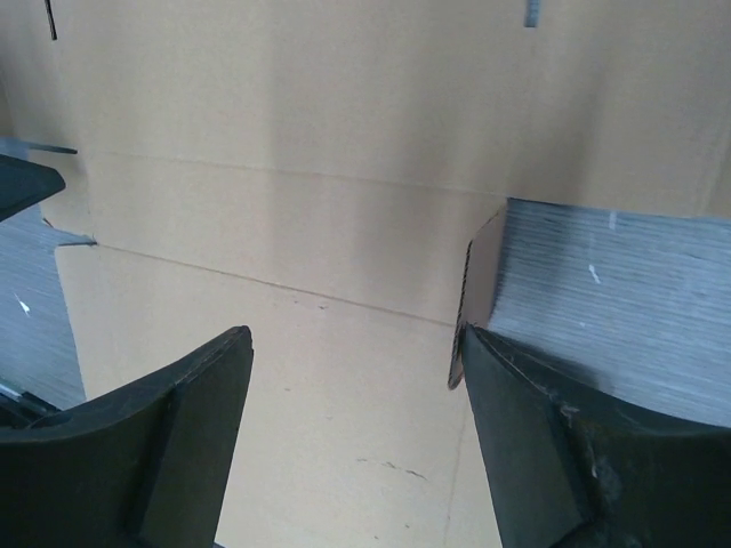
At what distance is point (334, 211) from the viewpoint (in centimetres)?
21.5

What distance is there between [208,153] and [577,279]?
7.42 inches

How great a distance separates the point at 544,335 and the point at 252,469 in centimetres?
21.9

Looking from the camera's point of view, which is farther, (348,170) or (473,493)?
(473,493)

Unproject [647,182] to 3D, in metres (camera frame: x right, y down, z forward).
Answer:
(0.102, -0.034, 0.158)

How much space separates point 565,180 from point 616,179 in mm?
17

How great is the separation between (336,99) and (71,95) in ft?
0.591

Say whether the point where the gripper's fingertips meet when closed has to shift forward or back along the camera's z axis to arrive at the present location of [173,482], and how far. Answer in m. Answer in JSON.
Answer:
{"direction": "back", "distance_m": 0.061}

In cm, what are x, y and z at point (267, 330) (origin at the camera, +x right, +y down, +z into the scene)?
(-5.3, 3.0, 25.9)

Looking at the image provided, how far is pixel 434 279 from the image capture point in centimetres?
20.4

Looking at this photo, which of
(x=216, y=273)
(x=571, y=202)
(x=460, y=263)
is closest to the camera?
(x=571, y=202)

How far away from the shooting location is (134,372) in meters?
0.332

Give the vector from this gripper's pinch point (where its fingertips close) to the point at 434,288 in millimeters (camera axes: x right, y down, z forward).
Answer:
(37, -14, 56)

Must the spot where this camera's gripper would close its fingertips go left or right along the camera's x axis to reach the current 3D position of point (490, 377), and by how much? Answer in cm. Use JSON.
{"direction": "right", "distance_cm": 3.6}

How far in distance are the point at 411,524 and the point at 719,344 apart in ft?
0.604

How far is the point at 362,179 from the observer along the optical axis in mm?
203

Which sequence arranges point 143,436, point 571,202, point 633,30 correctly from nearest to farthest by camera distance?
point 143,436 < point 633,30 < point 571,202

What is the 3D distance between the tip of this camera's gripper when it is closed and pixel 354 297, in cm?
7.7

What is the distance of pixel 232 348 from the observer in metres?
0.129

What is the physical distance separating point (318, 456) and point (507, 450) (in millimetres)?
194

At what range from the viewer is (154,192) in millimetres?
262

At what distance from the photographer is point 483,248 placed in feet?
0.576

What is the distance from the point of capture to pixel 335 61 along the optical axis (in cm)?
19.1

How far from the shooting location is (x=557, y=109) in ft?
0.531

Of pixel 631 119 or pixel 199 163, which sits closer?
pixel 631 119

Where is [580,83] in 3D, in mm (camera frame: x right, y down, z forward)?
(78, -69, 156)

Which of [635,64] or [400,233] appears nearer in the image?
[635,64]
